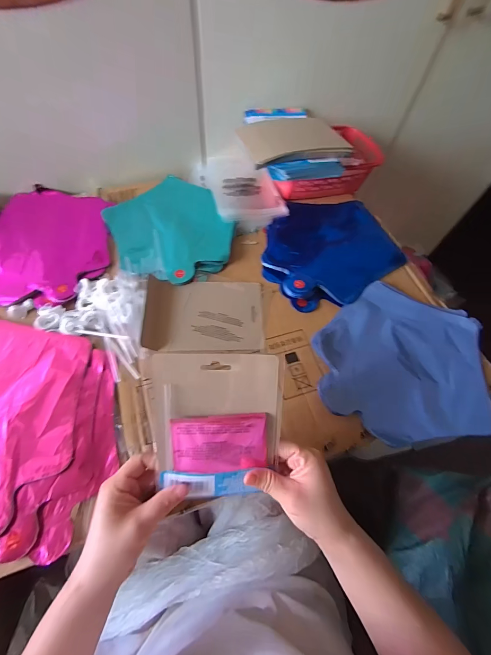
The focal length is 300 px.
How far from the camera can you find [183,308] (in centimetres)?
45.0

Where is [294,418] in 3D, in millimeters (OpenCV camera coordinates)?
(63, 118, 395)

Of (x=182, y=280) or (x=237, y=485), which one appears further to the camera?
(x=182, y=280)

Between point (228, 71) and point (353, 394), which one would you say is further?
point (228, 71)

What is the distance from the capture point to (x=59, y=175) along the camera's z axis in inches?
21.94

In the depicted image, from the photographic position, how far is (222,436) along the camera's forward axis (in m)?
0.287

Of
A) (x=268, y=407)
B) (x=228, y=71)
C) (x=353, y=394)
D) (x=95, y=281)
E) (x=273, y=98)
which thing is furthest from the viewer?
(x=273, y=98)

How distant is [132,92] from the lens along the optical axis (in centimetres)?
52.9

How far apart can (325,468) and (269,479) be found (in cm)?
5.8

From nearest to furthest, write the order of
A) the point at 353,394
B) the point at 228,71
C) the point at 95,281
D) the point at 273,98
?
the point at 353,394 < the point at 95,281 < the point at 228,71 < the point at 273,98

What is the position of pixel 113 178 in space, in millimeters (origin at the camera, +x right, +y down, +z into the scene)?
(-267, -301, 593)

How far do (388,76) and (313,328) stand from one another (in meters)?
0.543

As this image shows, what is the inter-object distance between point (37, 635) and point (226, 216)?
558 millimetres

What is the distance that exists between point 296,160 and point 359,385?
0.375 metres

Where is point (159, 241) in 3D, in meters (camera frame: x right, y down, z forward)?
(-0.148, -0.149, 0.510)

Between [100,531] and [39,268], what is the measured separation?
15.09 inches

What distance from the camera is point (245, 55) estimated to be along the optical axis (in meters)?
0.491

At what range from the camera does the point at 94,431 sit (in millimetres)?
368

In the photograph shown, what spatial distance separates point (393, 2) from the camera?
482mm

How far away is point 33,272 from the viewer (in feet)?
1.503

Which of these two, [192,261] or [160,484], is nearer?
[160,484]

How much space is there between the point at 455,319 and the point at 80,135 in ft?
2.345

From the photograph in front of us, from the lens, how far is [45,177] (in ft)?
1.814
